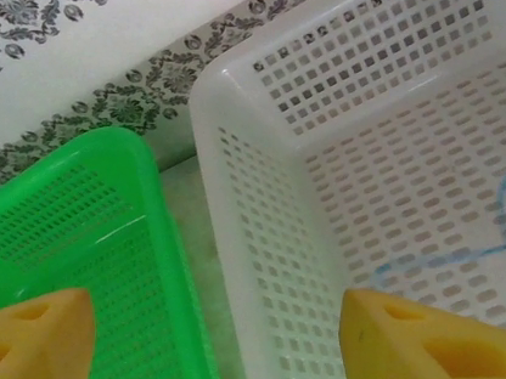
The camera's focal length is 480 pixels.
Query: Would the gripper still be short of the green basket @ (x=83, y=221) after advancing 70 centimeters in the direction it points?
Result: no
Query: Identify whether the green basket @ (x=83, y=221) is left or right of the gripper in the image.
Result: left
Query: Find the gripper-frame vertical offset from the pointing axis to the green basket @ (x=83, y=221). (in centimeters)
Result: down 18.8 centimeters
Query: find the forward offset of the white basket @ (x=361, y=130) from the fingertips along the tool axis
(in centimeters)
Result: approximately 27.4 centimeters
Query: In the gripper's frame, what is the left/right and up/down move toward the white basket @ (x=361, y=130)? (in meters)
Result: right 0.118 meters / down 0.091 meters
